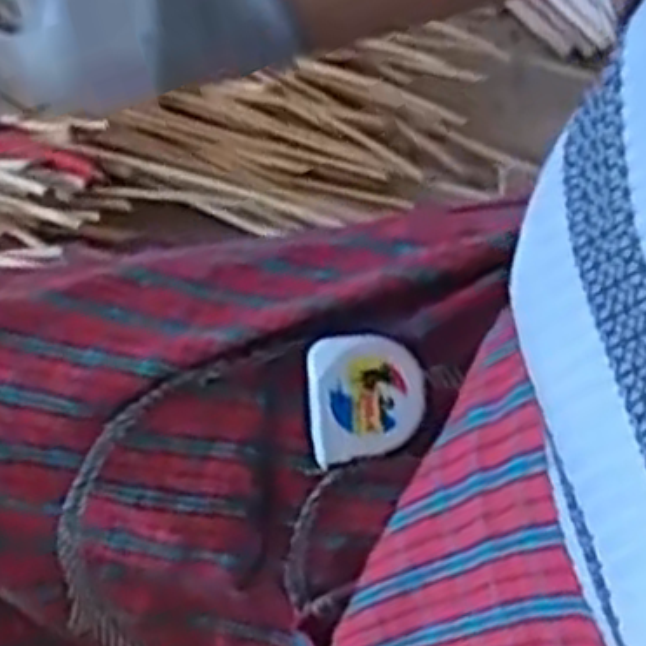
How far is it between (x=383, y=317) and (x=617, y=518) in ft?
0.77

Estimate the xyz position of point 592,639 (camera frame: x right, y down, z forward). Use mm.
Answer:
(89, 105, 389)

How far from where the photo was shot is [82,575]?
20.94 inches

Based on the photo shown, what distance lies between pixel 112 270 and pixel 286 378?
0.09 metres

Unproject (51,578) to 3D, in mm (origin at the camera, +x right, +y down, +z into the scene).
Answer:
(-122, 115, 531)

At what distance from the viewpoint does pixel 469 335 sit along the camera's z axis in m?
0.54

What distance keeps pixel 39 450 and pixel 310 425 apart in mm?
115

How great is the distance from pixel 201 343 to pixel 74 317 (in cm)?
5.7

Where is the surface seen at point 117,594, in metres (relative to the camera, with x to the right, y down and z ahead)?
(-0.094, 0.124, 0.543)

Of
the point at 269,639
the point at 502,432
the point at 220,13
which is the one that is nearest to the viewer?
the point at 502,432

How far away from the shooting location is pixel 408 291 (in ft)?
1.75

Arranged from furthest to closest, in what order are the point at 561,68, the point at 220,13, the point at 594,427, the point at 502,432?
the point at 561,68, the point at 220,13, the point at 502,432, the point at 594,427

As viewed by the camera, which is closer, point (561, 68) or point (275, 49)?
point (275, 49)

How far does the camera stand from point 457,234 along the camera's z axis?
554 millimetres

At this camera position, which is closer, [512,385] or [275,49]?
[512,385]

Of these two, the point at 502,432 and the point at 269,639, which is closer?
the point at 502,432

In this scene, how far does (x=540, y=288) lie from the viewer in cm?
33.6

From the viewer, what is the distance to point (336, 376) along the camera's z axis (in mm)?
508

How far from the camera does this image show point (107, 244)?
3.123ft

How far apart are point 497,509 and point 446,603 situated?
2.05 inches

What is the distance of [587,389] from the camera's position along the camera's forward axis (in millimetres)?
317

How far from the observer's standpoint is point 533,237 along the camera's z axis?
34.5cm

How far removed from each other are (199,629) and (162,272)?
0.552 feet
